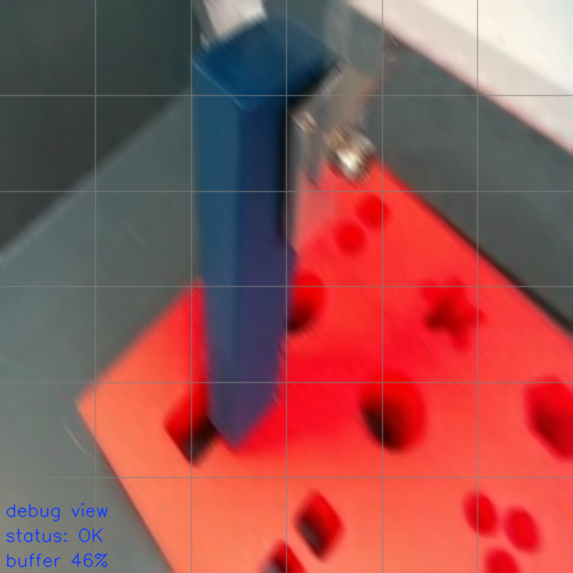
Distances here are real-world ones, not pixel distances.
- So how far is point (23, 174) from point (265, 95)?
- around 0.267m
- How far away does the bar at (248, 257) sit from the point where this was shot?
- around 0.141m
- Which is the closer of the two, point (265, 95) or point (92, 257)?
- point (265, 95)
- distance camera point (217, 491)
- around 0.212m
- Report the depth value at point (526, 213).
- around 0.339m
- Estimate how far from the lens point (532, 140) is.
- around 0.332m
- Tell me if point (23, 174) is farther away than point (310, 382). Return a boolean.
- true
